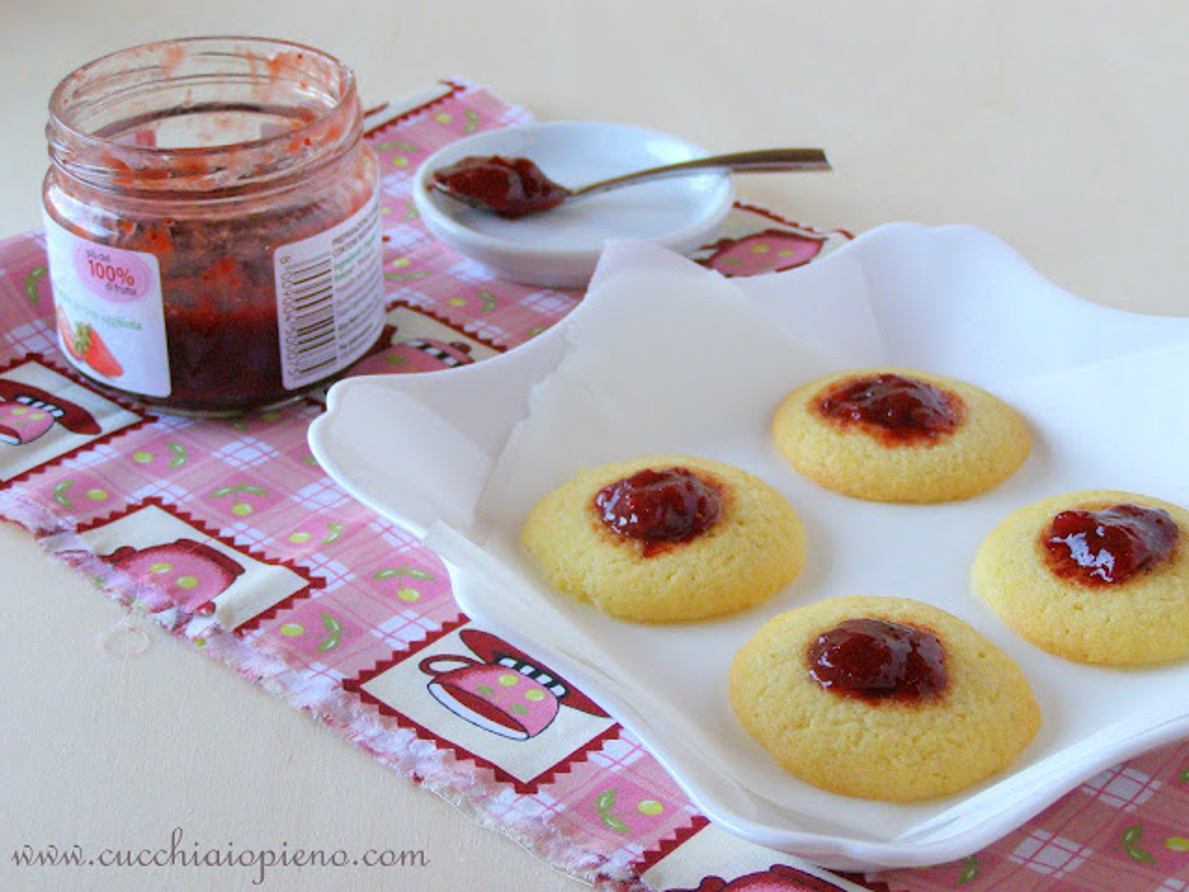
the small white oval dish located at (587,218) length estimate (millimetres) ... 88
required jaw opening for the jam jar located at (214,223) (millimetres) ... 79
depth of the small white oval dish located at (587,218) (millimetres) ... 642
the jam jar located at (214,223) depth value (millimetres) ... 532
approx. length of the jar rim located at (177,51) (millimetres) ... 73
physical length of the golden cookie located at (883,697) (millimetres) ... 61
